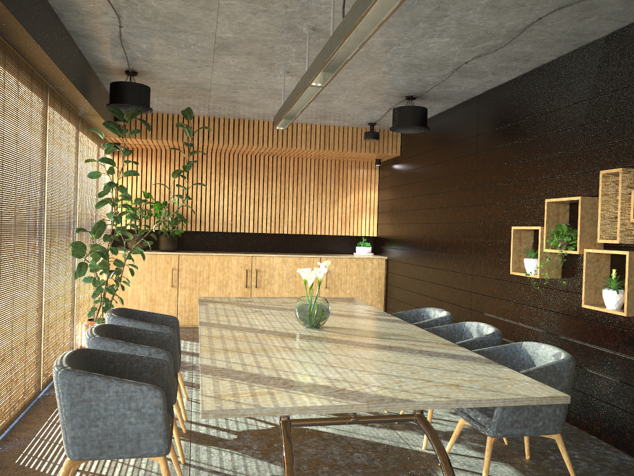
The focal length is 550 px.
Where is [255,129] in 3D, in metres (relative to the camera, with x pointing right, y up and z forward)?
(-1.01, 1.78, 8.99)

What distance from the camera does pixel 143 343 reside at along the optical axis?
4452 millimetres

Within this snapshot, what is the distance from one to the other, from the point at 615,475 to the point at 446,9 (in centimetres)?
373

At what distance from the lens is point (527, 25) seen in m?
4.61

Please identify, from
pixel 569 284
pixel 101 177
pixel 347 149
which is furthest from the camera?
pixel 347 149

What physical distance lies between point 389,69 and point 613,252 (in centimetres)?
300

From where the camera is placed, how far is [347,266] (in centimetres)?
992

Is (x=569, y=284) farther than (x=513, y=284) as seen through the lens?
No

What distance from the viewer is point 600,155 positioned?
4.80 meters

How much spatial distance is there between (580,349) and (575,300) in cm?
44

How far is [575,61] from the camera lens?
515 cm

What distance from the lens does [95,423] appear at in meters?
3.00

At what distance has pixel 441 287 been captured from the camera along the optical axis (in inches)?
307

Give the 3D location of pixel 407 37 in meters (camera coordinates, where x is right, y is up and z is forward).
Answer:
(0.82, 1.82, 4.99)

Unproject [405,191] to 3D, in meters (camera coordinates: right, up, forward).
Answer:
(1.49, 0.79, 9.29)

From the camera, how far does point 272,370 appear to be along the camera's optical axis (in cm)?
306

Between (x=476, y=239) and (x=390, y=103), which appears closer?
(x=476, y=239)

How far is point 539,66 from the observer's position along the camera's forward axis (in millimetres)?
5698

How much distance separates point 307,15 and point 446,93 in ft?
9.66

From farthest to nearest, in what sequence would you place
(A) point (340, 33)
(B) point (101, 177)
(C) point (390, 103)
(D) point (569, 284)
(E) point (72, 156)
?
(B) point (101, 177) > (C) point (390, 103) > (E) point (72, 156) > (D) point (569, 284) > (A) point (340, 33)

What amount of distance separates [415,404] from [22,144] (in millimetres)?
3963

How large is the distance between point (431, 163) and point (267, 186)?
3.39 meters
